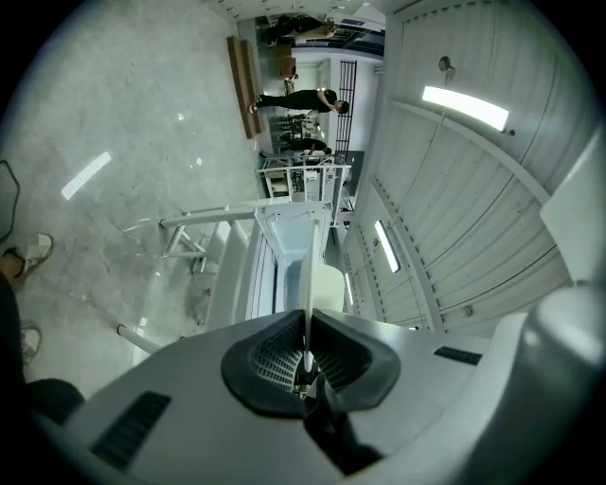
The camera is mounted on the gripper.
How far does point 184,268 lie from the point of view of this shot? (in cm) -> 90 cm
how far between point 184,268 and point 285,140
(in cm) -> 358 cm
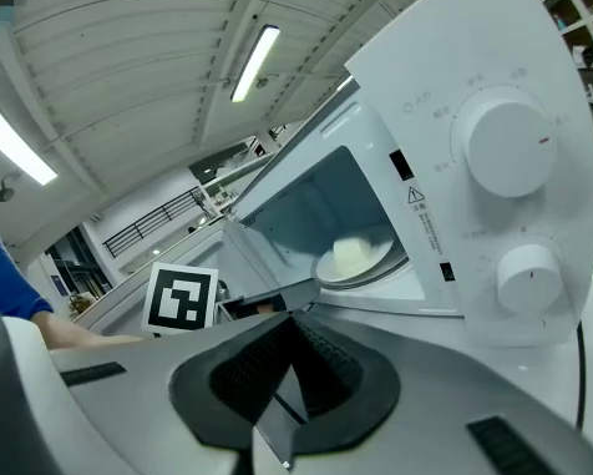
How far does point 146,160 lie from the point of view of this shot? (in cm) -> 243 cm
how far between point 148,127 and point 146,160
(in cm) -> 78 cm
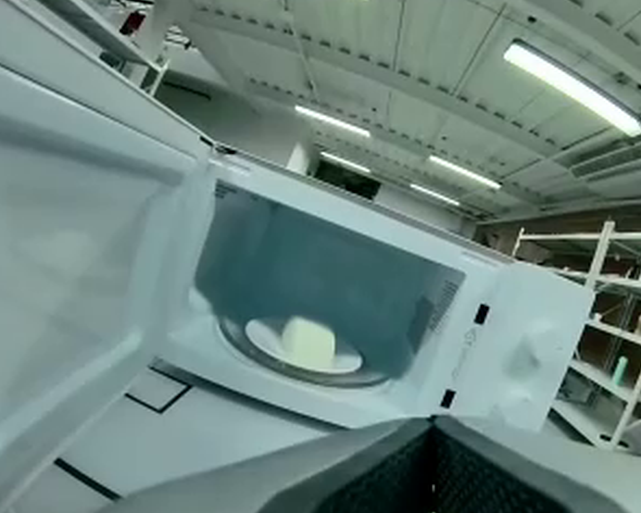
How far does the dish at pixel 309,340 lie from the point of view of this shot? (in cm) -> 39 cm
how far between the dish at pixel 309,340 and the microwave at pixel 522,351
(in cm) -> 24 cm
